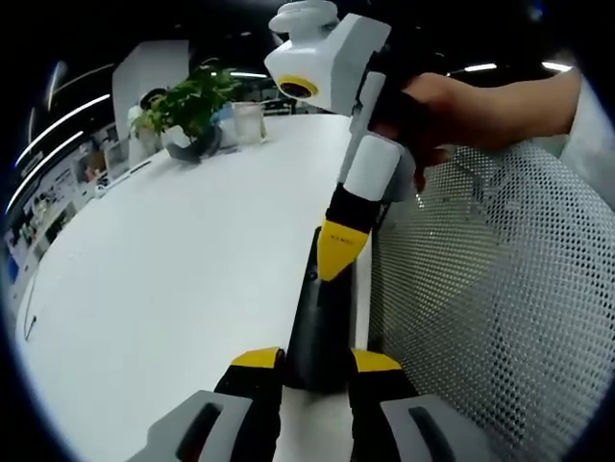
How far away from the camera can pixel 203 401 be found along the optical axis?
49mm

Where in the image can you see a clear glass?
(248,122)

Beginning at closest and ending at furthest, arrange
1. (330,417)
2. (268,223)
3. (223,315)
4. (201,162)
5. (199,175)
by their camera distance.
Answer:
(330,417)
(223,315)
(268,223)
(199,175)
(201,162)

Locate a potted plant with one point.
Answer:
[187,111]

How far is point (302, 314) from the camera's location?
13.2 centimetres

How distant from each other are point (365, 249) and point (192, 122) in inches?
24.23

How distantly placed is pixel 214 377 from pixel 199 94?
635mm

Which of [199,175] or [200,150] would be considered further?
[200,150]

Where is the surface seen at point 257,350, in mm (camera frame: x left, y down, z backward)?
(33, 57, -96)

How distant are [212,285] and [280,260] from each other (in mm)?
70

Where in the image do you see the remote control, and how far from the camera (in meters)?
(317, 327), 0.123 meters

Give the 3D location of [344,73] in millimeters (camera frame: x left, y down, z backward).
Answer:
(-16, -105, -90)

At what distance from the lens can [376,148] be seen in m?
0.088

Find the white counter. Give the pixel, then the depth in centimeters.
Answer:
(173, 289), 16.1 centimeters

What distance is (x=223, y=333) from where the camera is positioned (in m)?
0.134

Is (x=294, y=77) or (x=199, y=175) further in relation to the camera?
(x=199, y=175)

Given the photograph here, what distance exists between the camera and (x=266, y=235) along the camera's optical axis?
8.68 inches

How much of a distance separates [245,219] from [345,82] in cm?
19.5

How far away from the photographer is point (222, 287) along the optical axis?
6.58 inches

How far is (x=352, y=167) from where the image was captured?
0.096 m

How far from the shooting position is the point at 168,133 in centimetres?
43.5
